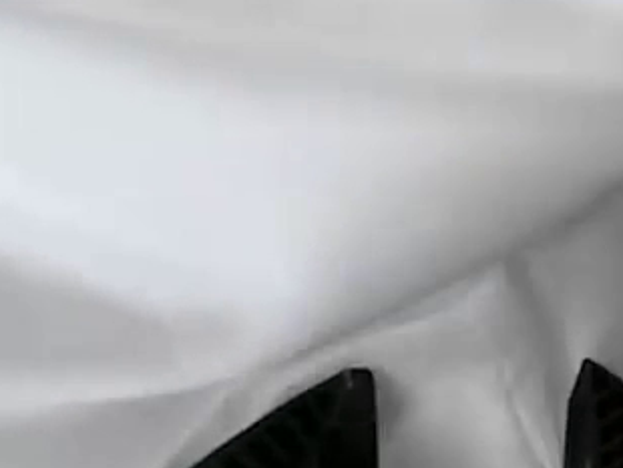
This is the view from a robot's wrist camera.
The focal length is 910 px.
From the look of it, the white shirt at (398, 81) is 12.7 cm from the camera.
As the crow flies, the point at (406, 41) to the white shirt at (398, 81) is 0.6 cm.
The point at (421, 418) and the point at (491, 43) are 6.2 cm apart.
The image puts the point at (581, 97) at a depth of 12.3 cm.
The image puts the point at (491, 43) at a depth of 12.3 cm.
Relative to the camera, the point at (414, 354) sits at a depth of 14.6 cm.
